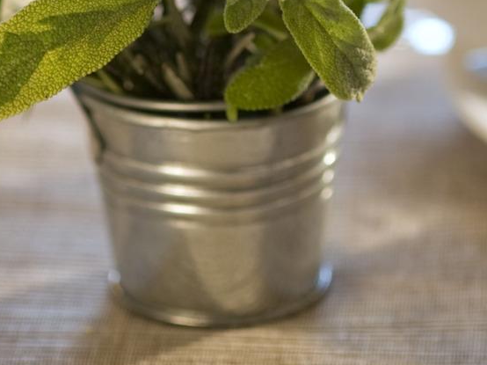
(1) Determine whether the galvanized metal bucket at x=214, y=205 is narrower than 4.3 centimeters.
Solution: no
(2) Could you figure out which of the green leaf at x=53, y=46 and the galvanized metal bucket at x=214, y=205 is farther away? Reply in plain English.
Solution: Between the green leaf at x=53, y=46 and the galvanized metal bucket at x=214, y=205, the one lying at greater depth is the galvanized metal bucket.
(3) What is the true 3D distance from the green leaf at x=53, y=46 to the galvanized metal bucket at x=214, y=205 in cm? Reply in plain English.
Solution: Straight-line distance, the green leaf at x=53, y=46 to the galvanized metal bucket at x=214, y=205: 10.7 centimeters.
